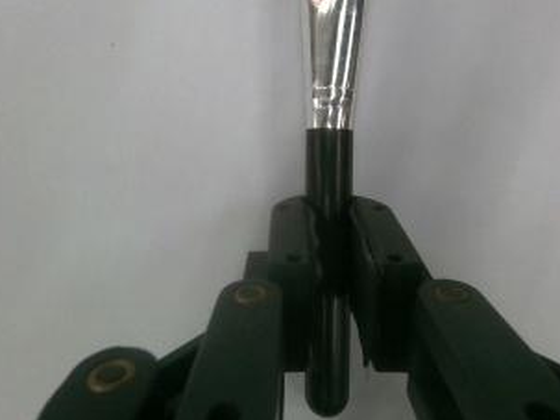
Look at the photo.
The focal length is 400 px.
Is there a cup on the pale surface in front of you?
No, there isn't a cup.
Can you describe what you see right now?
My black gripper jaws are holding a brush with a black handle and a silver metal ferrule over a plain pale surface.
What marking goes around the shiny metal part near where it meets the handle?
It has crimped rings running around it.
Which is farther from the spot the photo was taken from, the spot at pixel (x=67, y=110) or the spot at pixel (x=413, y=293)? Answer in a sentence.
In this photo, of the spot at pixel (x=67, y=110) and the spot at pixel (x=413, y=293), the more distant one is the spot at pixel (x=67, y=110).
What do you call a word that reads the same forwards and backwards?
A word that reads the same in both directions is called a palindrome.
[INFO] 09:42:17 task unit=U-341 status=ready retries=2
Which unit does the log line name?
The log line names unit U-341.
